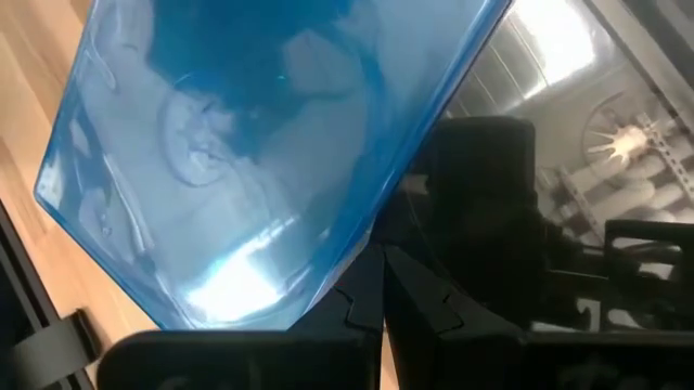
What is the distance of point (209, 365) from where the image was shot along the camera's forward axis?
0.035 metres

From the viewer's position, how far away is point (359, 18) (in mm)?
117

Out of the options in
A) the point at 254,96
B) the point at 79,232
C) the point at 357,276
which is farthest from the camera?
the point at 79,232

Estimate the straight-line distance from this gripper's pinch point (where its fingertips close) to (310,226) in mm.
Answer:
34

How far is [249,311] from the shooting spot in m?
0.138

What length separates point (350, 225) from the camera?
4.94 inches

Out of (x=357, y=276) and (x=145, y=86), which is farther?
(x=145, y=86)

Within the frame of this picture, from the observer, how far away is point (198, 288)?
0.145 metres

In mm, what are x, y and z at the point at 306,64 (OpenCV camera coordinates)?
(-16, -49, 128)

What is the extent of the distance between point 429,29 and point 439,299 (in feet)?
0.287

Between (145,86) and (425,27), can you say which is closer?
(425,27)

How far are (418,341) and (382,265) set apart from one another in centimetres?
2.3

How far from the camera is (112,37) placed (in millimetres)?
147

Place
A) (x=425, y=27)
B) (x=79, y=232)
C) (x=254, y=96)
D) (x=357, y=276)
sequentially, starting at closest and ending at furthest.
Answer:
1. (x=357, y=276)
2. (x=425, y=27)
3. (x=254, y=96)
4. (x=79, y=232)

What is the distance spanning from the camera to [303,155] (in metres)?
0.131

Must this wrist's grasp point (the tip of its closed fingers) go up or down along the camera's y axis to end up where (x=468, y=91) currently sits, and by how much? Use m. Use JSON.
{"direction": "up", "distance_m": 0.054}

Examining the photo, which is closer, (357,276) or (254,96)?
(357,276)

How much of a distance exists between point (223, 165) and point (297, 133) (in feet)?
0.112

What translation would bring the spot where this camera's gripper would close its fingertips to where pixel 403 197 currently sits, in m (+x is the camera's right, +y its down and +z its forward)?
(0.009, -0.019, 0.019)

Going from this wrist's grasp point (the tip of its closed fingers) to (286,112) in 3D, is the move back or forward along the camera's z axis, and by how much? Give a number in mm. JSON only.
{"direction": "forward", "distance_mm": 23}

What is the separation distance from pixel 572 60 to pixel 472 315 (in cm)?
8.1

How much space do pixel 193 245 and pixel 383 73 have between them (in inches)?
4.05

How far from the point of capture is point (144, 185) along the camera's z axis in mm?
153

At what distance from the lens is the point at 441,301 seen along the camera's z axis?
0.225 ft

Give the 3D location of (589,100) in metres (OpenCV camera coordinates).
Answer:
(0.068, -0.028, 0.098)

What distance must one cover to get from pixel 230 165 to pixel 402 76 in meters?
0.074

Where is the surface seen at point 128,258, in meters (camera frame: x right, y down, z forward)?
(-0.096, 0.026, 0.153)
